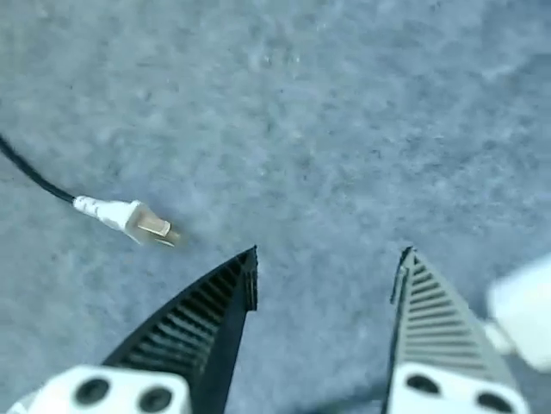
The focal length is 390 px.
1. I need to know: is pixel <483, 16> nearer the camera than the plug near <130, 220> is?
yes
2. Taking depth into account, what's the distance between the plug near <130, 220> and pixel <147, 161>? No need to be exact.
3 cm
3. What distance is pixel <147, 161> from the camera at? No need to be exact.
18 cm
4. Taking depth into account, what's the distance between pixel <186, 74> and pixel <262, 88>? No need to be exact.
3 cm
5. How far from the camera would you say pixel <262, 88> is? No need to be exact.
15 cm
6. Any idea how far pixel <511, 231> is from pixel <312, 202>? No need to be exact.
7 cm
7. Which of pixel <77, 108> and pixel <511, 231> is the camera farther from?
pixel <77, 108>
